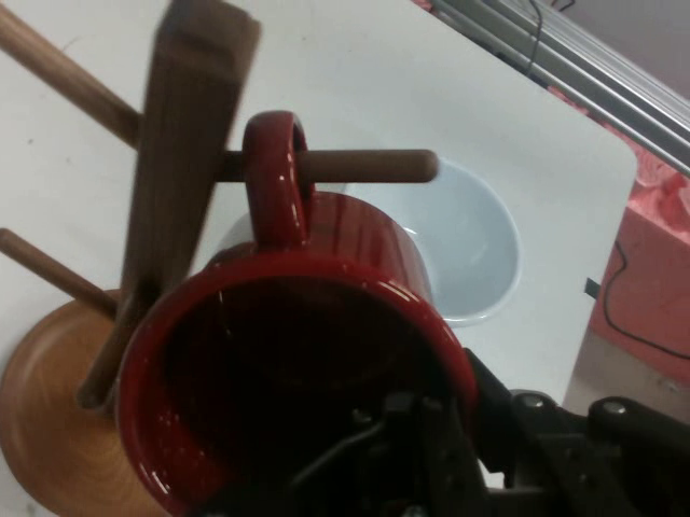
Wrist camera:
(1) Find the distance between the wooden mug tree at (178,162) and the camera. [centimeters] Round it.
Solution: approximately 18 centimeters
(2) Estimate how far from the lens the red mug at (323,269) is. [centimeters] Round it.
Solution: approximately 14 centimeters
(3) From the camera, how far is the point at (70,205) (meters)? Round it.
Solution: approximately 0.47 meters
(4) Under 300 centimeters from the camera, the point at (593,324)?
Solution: yes
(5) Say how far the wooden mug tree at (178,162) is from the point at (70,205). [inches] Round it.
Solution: approximately 13 inches
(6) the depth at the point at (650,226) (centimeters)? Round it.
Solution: approximately 109 centimeters
